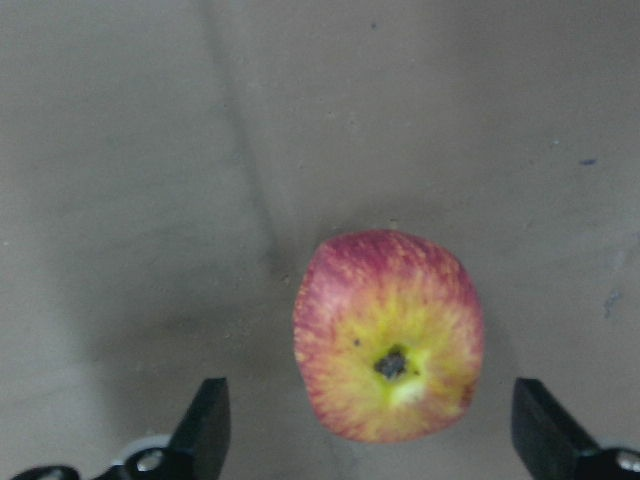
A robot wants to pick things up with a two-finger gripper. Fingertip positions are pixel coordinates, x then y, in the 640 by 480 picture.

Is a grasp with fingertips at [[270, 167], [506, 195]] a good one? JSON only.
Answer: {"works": false, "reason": "misses"}

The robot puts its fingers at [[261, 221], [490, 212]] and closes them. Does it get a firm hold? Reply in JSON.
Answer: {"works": false, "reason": "slips"}

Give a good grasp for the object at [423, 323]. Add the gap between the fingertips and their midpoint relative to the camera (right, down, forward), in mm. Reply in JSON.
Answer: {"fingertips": [[269, 355], [494, 271]], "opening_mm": 83, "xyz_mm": [18, 26, 161]}

